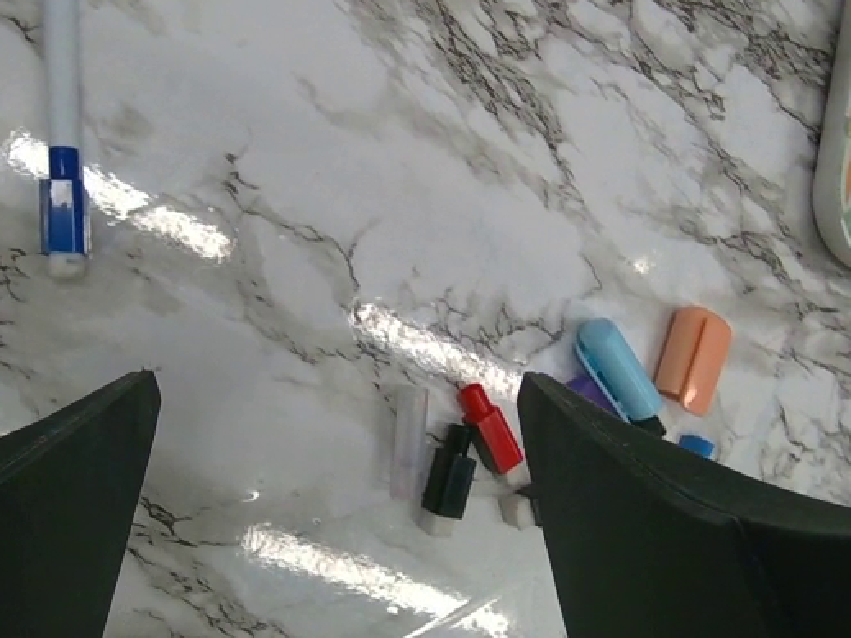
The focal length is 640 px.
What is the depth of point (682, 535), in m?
0.075
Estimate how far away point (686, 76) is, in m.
0.284
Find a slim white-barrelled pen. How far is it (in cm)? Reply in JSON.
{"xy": [61, 89], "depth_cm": 20.2}
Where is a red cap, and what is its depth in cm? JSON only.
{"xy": [492, 427], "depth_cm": 23.9}
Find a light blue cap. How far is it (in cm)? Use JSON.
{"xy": [618, 371], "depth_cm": 24.9}
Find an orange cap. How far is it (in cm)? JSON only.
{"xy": [696, 358], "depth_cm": 26.4}
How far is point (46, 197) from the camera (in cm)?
19.2
